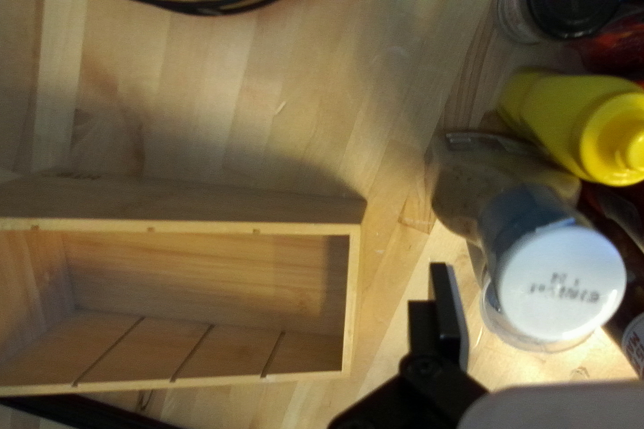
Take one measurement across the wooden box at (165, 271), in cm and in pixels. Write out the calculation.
Real size ≈ 15.0 cm
Edge pixels: (165, 181), (165, 387)
Apparent size = 387 - 181 = 206 px
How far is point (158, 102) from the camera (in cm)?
34.1
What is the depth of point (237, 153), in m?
0.353
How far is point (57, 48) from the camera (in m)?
0.330
